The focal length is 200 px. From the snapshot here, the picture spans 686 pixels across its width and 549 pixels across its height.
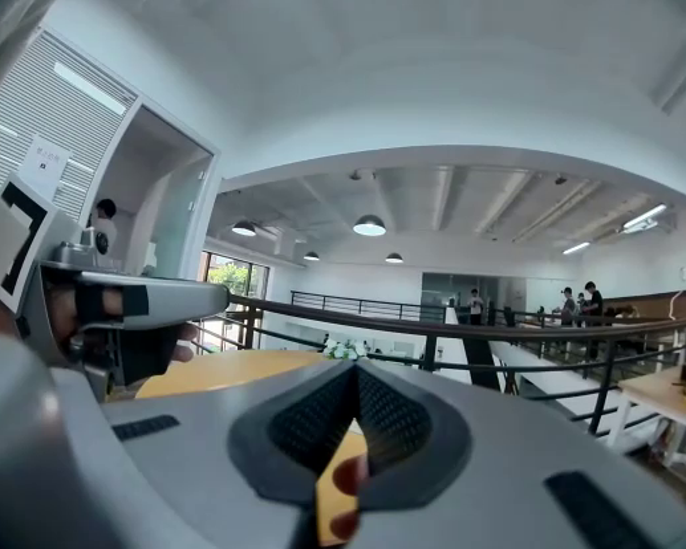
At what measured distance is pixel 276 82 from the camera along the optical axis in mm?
1747

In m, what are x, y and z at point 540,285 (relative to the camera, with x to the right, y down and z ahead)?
(5.874, 0.445, 4.415)

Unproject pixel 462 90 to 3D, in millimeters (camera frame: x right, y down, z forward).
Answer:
(904, -1404, 1016)

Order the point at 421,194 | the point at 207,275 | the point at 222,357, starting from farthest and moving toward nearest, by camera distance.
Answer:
1. the point at 207,275
2. the point at 421,194
3. the point at 222,357

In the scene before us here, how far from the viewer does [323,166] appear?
144.7cm

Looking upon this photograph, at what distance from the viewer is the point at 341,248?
6945mm

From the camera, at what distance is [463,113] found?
3.271 feet

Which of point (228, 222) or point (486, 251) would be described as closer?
point (228, 222)

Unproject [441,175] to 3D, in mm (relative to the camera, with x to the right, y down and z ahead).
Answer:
(1903, -1914, 3344)

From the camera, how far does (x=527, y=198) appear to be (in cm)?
304.0

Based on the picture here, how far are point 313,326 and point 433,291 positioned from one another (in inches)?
185.32

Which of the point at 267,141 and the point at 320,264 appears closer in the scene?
the point at 267,141

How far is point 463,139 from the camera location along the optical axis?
97.9 centimetres

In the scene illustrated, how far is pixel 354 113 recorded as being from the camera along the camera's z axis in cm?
132.2

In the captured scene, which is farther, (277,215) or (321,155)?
(277,215)

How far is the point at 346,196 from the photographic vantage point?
4577mm

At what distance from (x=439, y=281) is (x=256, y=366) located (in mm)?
6152

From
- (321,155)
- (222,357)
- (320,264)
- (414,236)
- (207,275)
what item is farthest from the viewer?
(320,264)

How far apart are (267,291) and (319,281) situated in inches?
75.89

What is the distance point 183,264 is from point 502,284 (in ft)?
24.241

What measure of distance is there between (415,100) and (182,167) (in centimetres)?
222.9

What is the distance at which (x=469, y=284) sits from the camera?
557.7 cm

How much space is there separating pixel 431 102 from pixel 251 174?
5.397ft
